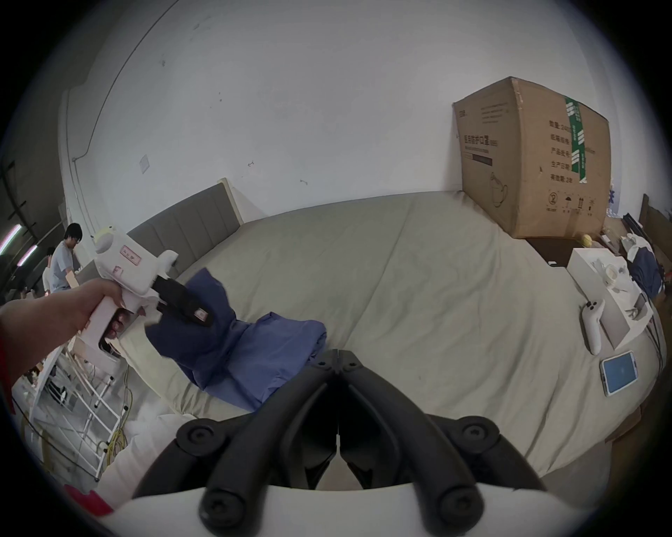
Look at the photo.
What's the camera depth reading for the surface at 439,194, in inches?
I'd say 35.5 inches.
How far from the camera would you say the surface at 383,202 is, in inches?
It's roughly 37.5 inches from the lens.
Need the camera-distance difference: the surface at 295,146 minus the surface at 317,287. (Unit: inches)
21.0 inches.
